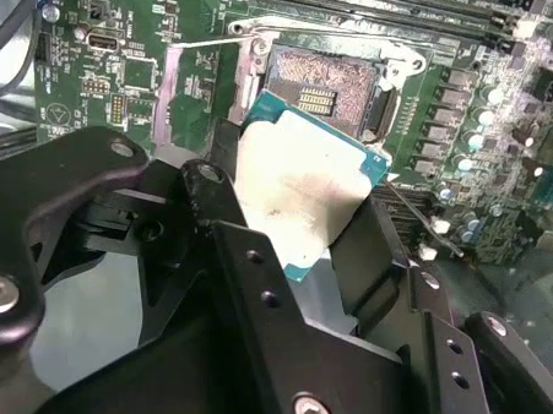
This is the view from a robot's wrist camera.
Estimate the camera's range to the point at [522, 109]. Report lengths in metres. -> Somewhere near 0.274 metres.
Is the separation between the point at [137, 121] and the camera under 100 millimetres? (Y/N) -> N
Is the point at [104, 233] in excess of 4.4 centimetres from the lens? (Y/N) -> Y
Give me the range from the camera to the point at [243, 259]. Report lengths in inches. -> Looks like 3.3 inches.
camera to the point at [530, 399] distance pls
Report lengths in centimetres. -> That's 9.8 centimetres.
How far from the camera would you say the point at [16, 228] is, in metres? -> The depth is 0.070 metres.
